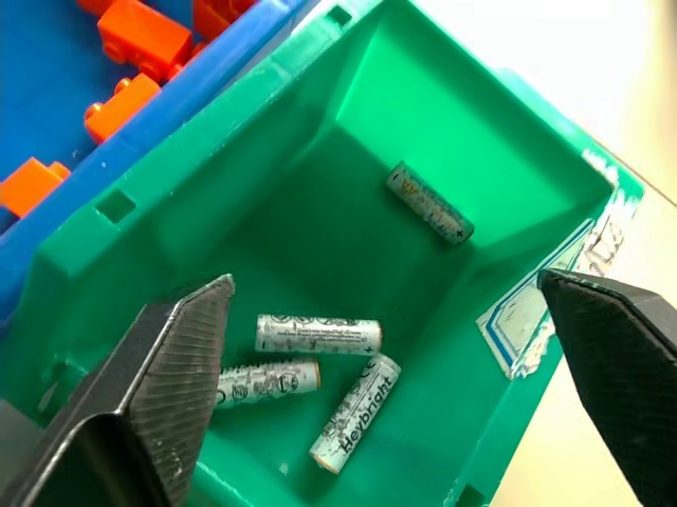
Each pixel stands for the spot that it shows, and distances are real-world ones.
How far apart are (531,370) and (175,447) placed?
0.105 m

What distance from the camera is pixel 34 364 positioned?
0.353ft

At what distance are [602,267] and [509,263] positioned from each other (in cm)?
5.2

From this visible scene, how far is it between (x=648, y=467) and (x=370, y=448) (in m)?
0.117

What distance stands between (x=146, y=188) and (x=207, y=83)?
1.90 inches

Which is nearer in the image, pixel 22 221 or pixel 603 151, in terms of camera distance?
pixel 22 221

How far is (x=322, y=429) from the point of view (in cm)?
18.0

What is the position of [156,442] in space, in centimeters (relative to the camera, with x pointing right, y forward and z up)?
(-2.5, 5.9, -2.7)

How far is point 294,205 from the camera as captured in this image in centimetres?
21.0

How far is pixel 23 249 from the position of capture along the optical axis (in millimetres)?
105

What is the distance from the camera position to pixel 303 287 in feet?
0.650

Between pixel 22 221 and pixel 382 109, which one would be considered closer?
pixel 22 221

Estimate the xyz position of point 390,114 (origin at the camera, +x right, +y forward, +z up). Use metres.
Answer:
(0.027, 0.203, 0.067)

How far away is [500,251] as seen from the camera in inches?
8.33

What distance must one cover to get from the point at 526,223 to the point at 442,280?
0.165 ft

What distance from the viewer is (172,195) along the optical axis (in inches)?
4.24

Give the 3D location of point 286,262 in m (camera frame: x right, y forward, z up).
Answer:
(-0.023, 0.199, -0.005)

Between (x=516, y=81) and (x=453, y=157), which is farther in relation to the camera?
(x=453, y=157)

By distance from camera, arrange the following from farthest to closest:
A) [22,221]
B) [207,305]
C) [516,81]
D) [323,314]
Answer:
[323,314] > [516,81] > [22,221] > [207,305]

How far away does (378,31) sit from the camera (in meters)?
0.170

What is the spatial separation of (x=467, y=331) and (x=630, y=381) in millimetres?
110

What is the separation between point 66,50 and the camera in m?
0.188

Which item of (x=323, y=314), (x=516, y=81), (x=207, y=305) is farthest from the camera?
(x=323, y=314)
